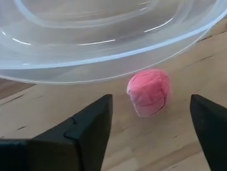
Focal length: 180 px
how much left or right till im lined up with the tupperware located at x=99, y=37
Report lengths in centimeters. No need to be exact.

4 cm left.

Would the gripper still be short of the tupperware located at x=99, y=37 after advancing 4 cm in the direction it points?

No.

